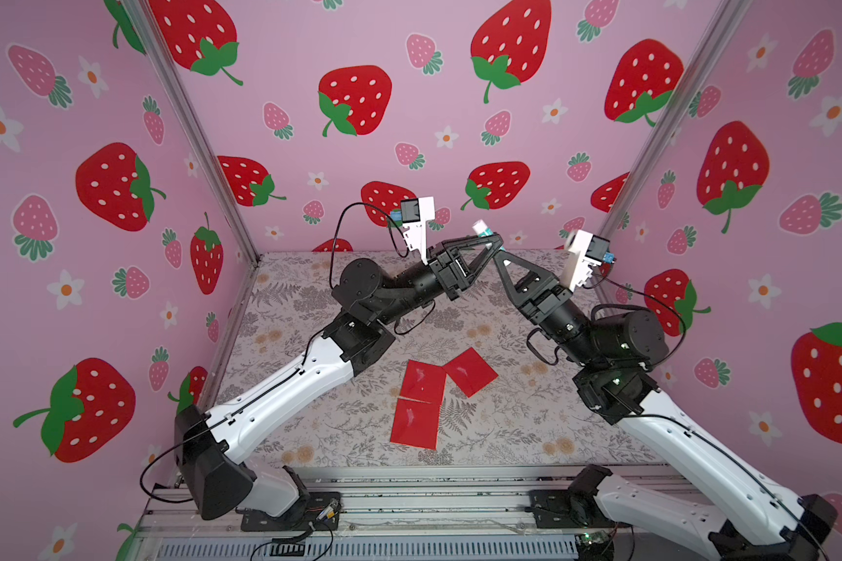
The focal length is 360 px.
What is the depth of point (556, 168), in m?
1.031
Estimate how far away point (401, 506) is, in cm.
76.7
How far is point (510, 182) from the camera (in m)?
1.065
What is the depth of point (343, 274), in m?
0.457
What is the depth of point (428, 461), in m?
0.820
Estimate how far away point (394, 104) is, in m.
0.893
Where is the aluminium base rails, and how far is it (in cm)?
(396, 514), 76.4 cm
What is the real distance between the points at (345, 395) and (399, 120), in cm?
72.6
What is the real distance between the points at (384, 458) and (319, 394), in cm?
43.0
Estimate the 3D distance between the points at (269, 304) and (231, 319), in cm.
14.0
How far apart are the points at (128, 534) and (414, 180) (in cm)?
106.2
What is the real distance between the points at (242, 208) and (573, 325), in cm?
101.5
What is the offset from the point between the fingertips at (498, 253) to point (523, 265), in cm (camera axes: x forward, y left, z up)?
-1.7, -3.1, -1.9
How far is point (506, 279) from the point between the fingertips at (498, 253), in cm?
4.1
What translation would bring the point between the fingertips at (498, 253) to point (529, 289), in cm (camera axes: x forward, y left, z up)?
-1.6, -3.9, -5.2
